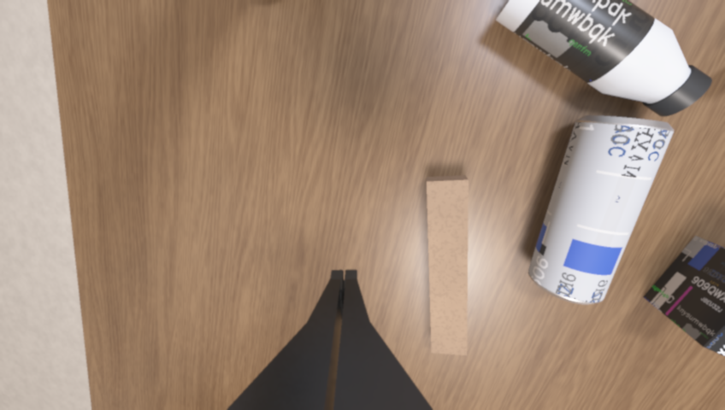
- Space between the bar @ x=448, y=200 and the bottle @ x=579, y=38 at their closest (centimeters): 10.0 cm
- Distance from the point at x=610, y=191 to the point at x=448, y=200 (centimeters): 10.6 cm
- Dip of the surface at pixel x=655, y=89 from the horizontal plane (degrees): 42°
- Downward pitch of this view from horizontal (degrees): 70°
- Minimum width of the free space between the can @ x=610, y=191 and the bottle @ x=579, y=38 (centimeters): 0.5 cm
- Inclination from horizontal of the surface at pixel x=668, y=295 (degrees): 90°
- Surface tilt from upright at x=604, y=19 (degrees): 89°
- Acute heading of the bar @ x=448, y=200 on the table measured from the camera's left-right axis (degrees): 85°
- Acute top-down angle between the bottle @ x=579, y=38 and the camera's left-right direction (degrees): 33°
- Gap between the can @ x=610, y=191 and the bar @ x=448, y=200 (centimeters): 4.8 cm
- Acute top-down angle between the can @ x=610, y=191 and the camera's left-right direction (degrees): 83°
